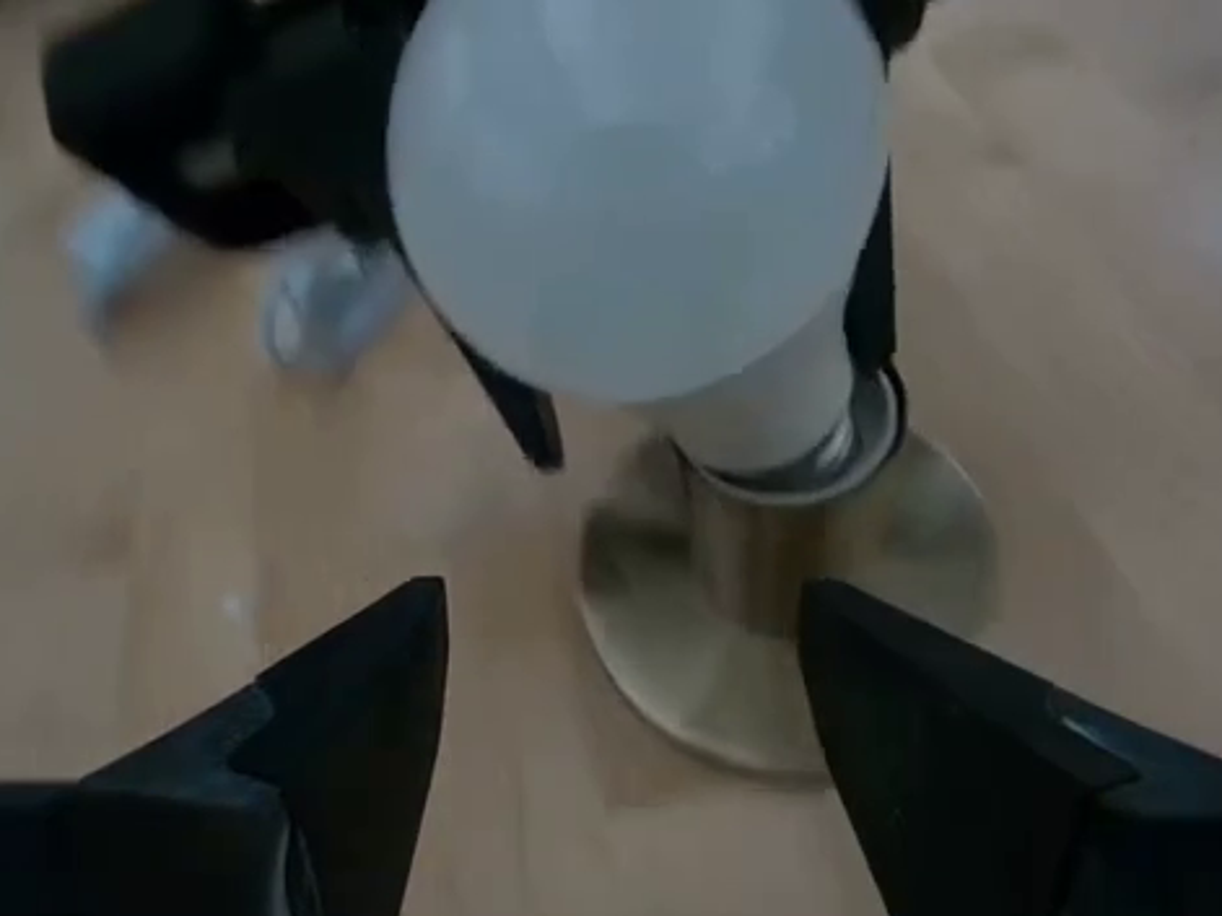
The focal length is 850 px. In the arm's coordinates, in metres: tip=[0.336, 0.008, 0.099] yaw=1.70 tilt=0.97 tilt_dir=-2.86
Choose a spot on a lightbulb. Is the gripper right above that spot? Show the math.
Lightbulb: at (642, 193)
Going straight down, the gripper lands at: (683, 794)
Offset right in the image: about 0.009 m (as if seen from straight overhead; perspective puts the point's pixel left of the landing spot)
Offset up in the image: about 0.025 m
Image right, in the arm's axes = (cos(yaw), sin(yaw)) = (cos(1.70), sin(1.70)) = (-0.129, 0.992)
Image up, in the arm's axes = (-sin(yaw), cos(yaw)) = (-0.992, -0.129)
Move = offset right * image right + offset up * image up = 0.009 * (-0.129, 0.992) + 0.025 * (-0.992, -0.129) = (-0.026, 0.006) m
Target = tip + move = (0.336, 0.008) + (-0.026, 0.006) = (0.310, 0.014) m
Length of the move = sqrt((-0.026)^2 + 0.006^2) = 0.027 m
Lined up (within 0.02 m)? 0.027 >= 0.02, so no
